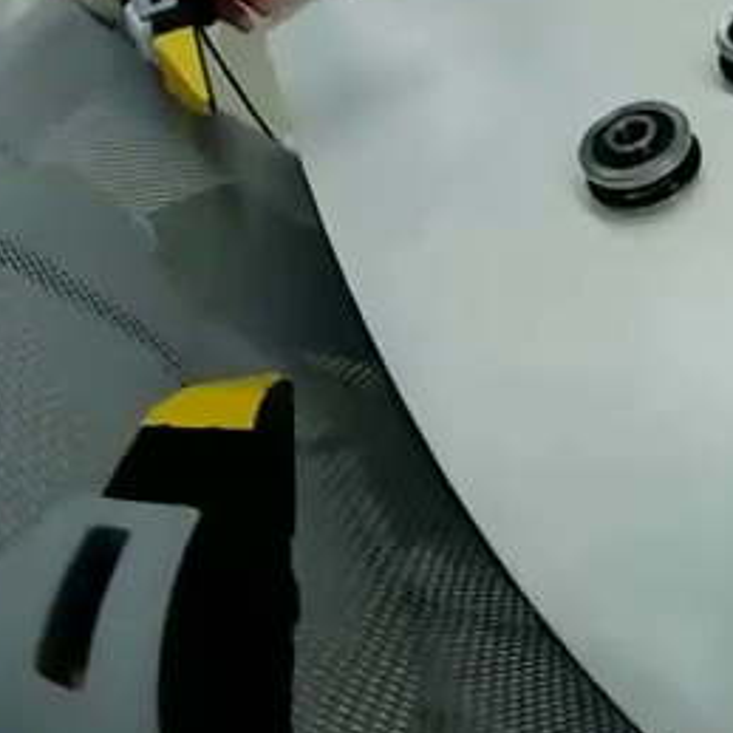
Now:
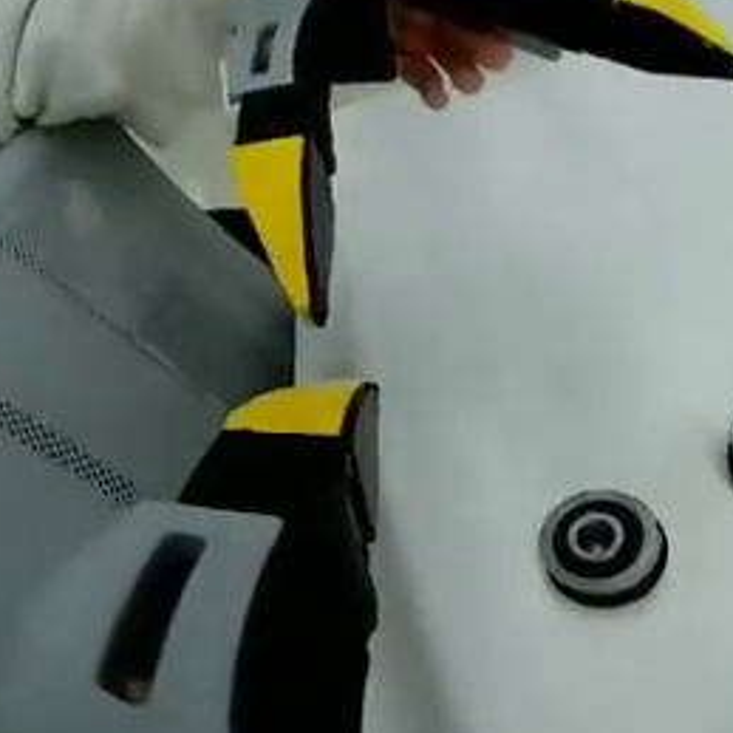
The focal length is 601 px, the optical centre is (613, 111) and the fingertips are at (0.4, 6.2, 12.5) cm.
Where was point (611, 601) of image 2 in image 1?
[654, 195]
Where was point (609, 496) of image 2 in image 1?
[635, 107]
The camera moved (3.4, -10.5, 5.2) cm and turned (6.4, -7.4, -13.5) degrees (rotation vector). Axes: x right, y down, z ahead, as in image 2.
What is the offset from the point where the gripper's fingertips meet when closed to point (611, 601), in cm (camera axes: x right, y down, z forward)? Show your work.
Same point in image 1: (654, 195)
Lens distortion: too large to triangulate
Estimated depth ~ 15.2 cm
Right of the camera ~ -0.1 cm
Down from the camera ~ 16.5 cm
From the fingertips = (right, down, depth) - fingertips = (-0.1, 16.5, 15.2) - (0.4, 6.2, 12.5) = (-0.5, 10.3, 2.7) cm
Would the fingertips close on that exact spot? no
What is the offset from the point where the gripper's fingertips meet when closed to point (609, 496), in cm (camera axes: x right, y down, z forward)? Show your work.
Same point in image 1: (635, 107)
Lens distortion: too large to triangulate
Estimated depth ~ 17.8 cm
Right of the camera ~ -0.1 cm
Down from the camera ~ 13.4 cm
From the fingertips = (right, down, depth) - fingertips = (-0.1, 13.4, 17.8) - (0.4, 6.2, 12.5) = (-0.5, 7.2, 5.3) cm
Would the fingertips close on that exact spot? no
